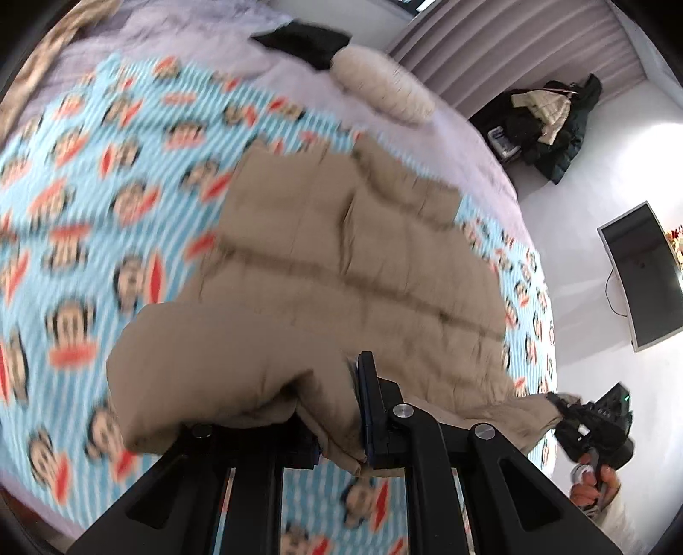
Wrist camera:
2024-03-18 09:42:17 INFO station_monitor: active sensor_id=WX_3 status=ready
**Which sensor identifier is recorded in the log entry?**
WX_3

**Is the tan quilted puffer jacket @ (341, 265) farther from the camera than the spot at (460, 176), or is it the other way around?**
the spot at (460, 176)

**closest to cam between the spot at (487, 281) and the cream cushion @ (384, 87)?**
the spot at (487, 281)

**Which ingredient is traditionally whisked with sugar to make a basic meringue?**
Egg whites

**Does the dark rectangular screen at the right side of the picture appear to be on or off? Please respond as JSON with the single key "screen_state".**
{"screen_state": "off"}

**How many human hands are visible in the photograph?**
One hand

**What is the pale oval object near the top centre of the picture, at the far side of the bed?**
It is a cream cushion.

